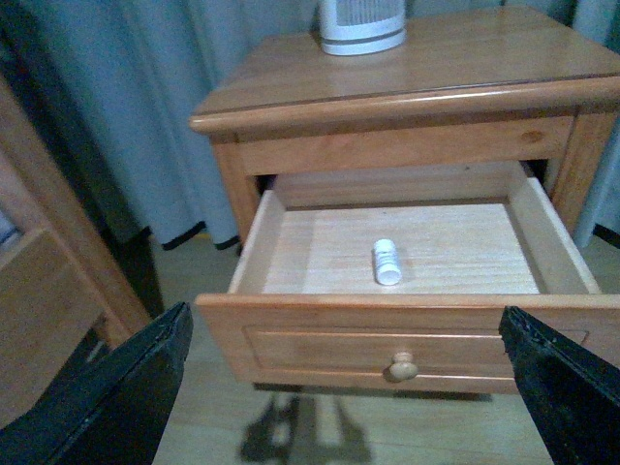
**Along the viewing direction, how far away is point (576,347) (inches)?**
It's 3.2 in away.

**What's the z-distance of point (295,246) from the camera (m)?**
0.551 m.

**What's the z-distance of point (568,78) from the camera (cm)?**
It's 37.5 cm away.

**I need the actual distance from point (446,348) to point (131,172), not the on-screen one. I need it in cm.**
Looks like 80.6 cm.

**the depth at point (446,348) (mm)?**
Close to 346 mm.

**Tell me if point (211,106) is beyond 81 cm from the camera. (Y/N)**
N

